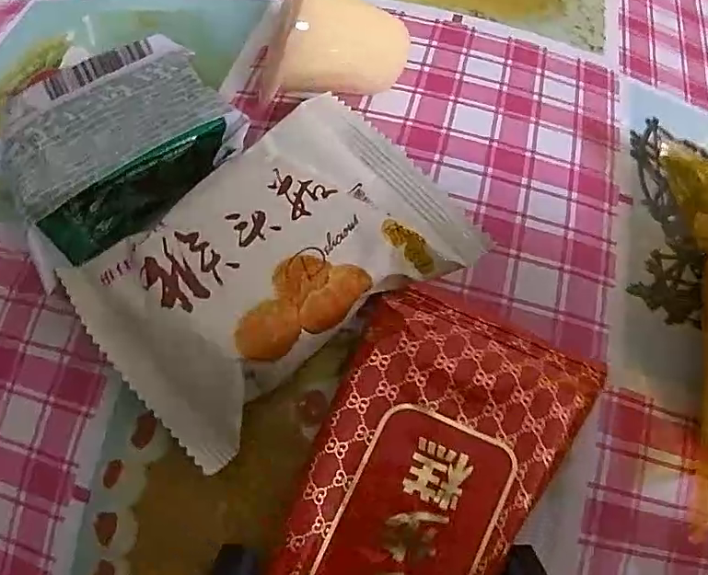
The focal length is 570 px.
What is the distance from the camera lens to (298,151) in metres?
0.13

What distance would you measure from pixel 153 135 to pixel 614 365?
0.394 feet

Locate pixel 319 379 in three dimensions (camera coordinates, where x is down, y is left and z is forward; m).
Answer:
(0.019, 0.007, 0.118)

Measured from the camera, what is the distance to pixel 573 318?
0.415 ft

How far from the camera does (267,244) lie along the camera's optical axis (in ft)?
0.39

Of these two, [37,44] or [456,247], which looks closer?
[456,247]

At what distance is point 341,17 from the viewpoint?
0.14 meters

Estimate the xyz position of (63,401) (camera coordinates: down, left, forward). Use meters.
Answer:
(0.023, 0.066, 0.115)

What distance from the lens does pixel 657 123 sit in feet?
0.51

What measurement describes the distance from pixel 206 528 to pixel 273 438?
0.077 ft

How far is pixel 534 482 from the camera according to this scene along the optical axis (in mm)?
102

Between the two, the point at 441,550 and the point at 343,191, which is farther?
the point at 343,191

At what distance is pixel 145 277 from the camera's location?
114 mm

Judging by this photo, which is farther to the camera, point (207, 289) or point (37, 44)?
point (37, 44)

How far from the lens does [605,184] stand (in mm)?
144

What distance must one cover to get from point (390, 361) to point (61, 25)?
17.2 centimetres

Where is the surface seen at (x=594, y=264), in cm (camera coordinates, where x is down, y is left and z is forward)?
(-0.8, -5.9, 13.3)

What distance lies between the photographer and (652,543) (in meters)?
0.10

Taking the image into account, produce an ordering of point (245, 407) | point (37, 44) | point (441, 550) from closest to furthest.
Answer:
point (441, 550) → point (245, 407) → point (37, 44)

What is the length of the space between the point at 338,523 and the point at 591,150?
12.1cm

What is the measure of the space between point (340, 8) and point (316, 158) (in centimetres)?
5.1

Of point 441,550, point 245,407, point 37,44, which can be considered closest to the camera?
point 441,550
